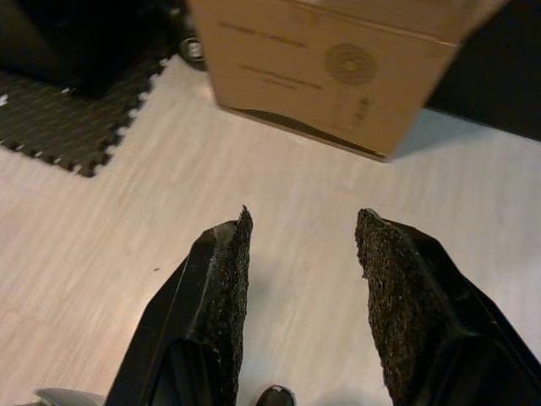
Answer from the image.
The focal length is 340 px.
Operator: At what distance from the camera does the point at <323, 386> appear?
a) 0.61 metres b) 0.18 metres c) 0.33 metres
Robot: a
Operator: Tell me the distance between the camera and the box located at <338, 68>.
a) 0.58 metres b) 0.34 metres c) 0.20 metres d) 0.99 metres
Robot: a
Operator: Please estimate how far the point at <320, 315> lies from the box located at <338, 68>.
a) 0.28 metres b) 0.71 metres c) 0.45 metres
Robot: c
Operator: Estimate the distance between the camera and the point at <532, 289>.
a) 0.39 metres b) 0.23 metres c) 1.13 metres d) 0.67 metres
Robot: d
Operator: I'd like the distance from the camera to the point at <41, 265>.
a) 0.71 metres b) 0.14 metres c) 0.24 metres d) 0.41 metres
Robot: a
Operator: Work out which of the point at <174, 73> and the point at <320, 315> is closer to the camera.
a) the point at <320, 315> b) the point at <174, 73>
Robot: a
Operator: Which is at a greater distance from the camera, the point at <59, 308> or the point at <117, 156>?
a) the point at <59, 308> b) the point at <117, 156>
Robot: b
